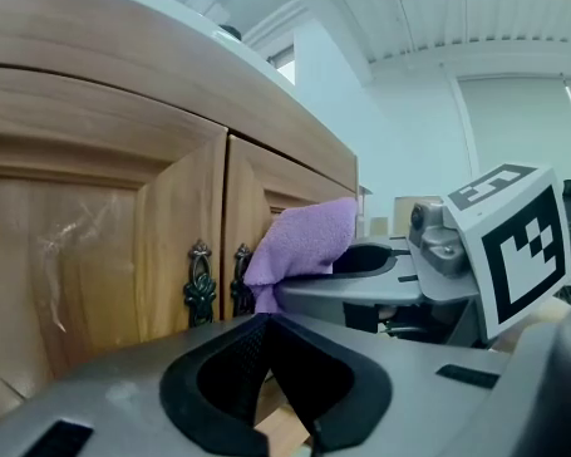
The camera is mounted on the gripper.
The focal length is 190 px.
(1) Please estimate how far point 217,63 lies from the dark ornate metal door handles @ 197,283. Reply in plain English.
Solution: I get 15.3 cm.
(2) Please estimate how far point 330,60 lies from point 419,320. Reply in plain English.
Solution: I get 361.7 cm.
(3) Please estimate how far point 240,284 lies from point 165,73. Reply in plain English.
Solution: I get 14.6 cm.
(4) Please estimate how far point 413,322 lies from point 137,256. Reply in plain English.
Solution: I get 16.2 cm.
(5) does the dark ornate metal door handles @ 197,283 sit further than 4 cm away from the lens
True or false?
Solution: True
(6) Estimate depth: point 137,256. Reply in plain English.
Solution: It's 8.2 cm away.
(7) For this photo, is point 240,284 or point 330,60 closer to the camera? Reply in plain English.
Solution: It's point 240,284.
